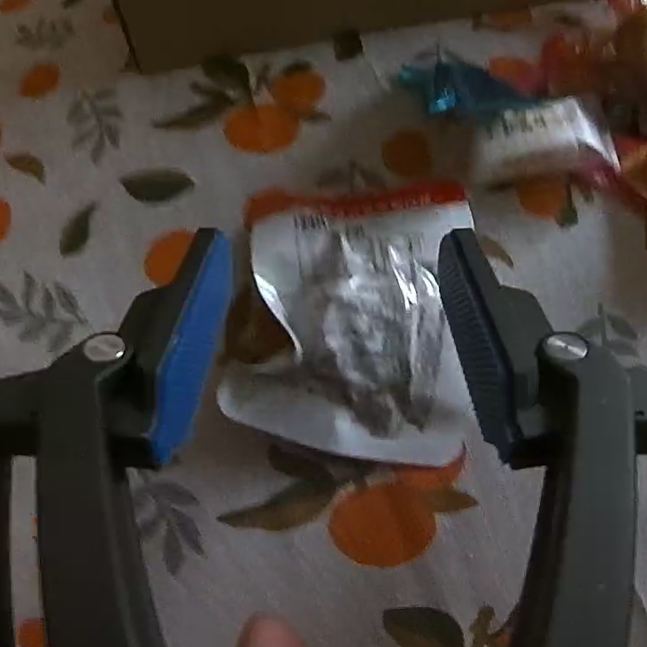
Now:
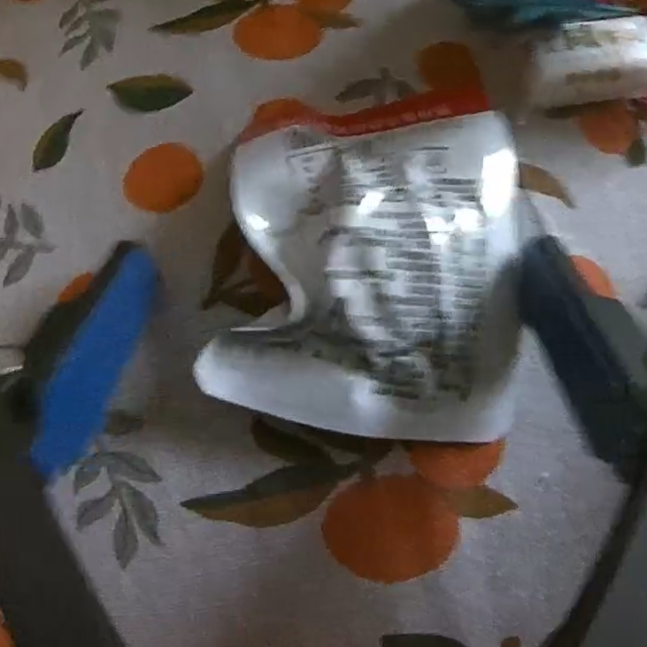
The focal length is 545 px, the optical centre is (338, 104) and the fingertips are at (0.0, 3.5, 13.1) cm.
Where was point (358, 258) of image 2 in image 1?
[345, 320]
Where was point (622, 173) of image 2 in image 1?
[555, 234]
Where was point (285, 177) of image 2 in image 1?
[294, 252]
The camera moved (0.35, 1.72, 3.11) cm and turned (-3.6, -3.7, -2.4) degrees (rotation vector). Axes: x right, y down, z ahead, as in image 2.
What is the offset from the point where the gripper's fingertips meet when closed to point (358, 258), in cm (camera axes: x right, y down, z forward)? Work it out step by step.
Same point in image 1: (345, 320)
Lens distortion: too large to triangulate
Depth by eye ~ 10.0 cm
Right of the camera = (x - centre x) * depth / focal length = (358 - 338) * 10.0 / 545 = 0.4 cm
Down from the camera = (y - centre y) * depth / focal length = (258 - 104) * 10.0 / 545 = 2.8 cm
Offset = (right, down, depth) - fingertips = (0.4, 2.8, 10.0) - (0.0, 3.5, 13.1) = (0.4, -0.7, -3.1) cm
Between the fingers? maybe
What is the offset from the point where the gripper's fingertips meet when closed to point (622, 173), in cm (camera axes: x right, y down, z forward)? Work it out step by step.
Same point in image 1: (555, 234)
Lens distortion: too large to triangulate
Depth by eye ~ 13.2 cm
Right of the camera ~ 7.7 cm
Down from the camera ~ 1.9 cm
Offset = (right, down, depth) - fingertips = (7.7, 1.9, 13.2) - (0.0, 3.5, 13.1) = (7.7, -1.6, 0.1) cm
Between the fingers? no
